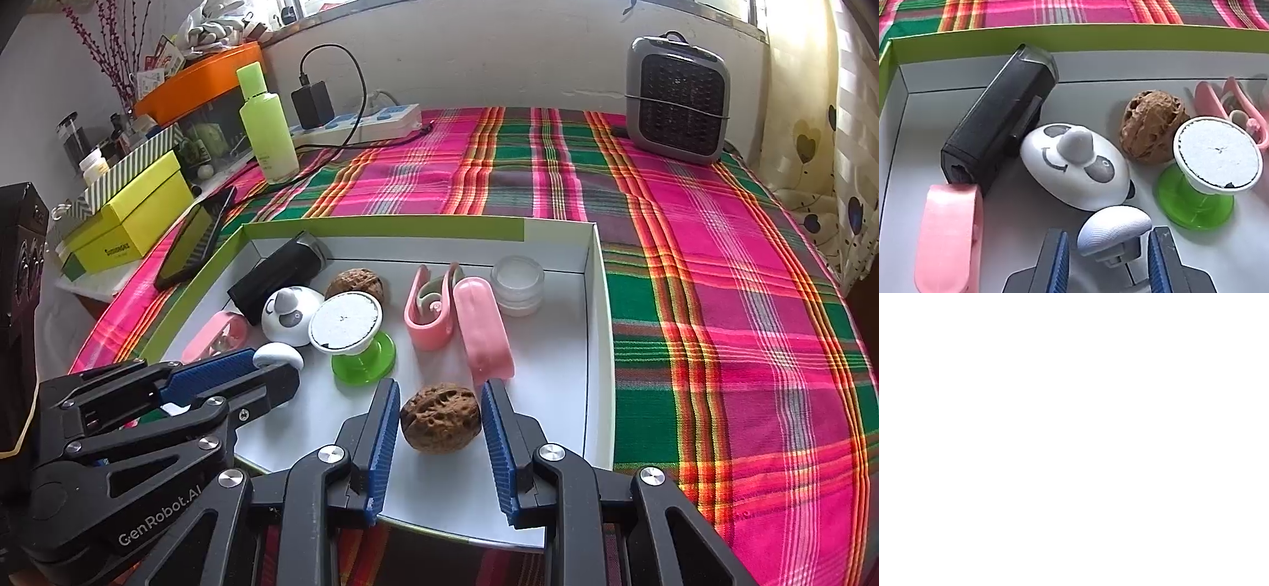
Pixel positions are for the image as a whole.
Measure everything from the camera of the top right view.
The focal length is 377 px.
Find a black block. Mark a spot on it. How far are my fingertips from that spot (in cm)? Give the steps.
Where the fingertips would meet: at (1105, 241), depth ~ 13.1 cm
Black block: at (1001, 120), depth ~ 13.6 cm
Ahead = object depth - fingertip depth = 13.6 - 13.1 = 0.5 cm
Right of the fingertips ~ -3.9 cm
Down from the fingertips ~ -4.3 cm
Distance = sqrt(ahead**2 + right**2 + down**2) = sqrt(0.5**2 + (-3.9)**2 + (-4.3)**2) = 5.8 cm
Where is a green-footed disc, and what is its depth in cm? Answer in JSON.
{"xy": [1206, 174], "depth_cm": 12.1}
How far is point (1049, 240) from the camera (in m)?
0.111
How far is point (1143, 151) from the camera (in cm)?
15.2
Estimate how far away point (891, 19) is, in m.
0.216
